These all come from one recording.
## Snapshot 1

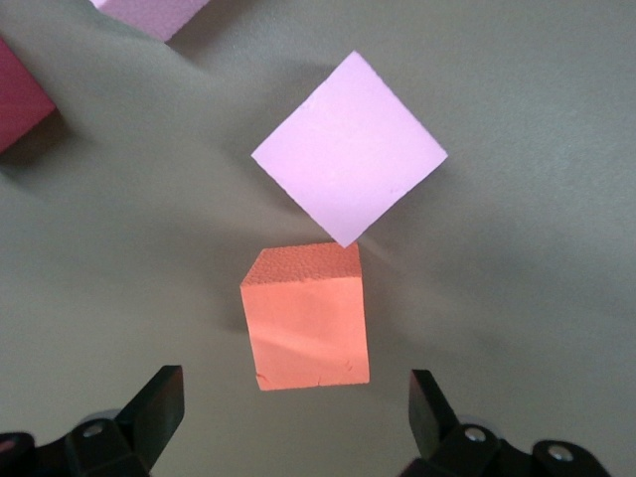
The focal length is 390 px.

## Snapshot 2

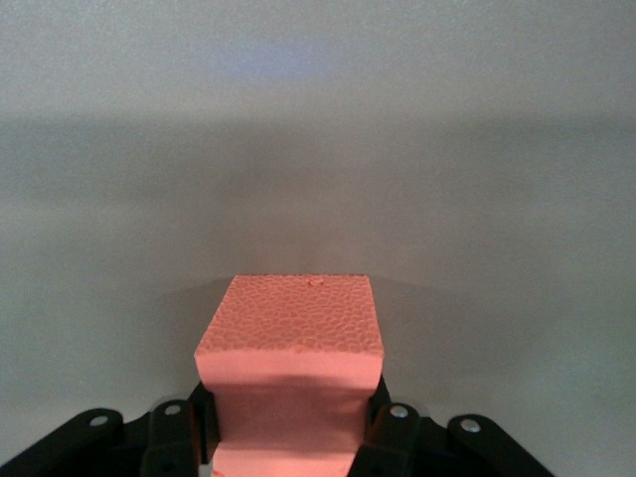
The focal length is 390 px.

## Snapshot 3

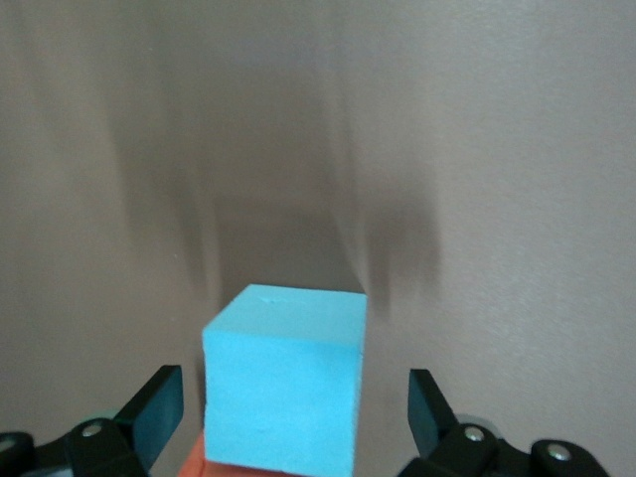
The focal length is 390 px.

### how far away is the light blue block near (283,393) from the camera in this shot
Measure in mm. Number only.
141

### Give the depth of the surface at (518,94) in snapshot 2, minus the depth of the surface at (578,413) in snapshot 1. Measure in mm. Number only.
-133

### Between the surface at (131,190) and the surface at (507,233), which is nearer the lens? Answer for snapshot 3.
surface at (507,233)

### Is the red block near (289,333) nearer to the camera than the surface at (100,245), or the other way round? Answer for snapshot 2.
red block near (289,333)

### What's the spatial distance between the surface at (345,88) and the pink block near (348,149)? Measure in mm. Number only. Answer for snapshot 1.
24

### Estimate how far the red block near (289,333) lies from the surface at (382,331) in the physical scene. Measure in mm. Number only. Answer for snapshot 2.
66

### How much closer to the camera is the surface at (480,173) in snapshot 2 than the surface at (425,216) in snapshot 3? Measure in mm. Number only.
29

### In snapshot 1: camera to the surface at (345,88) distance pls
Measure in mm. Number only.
158

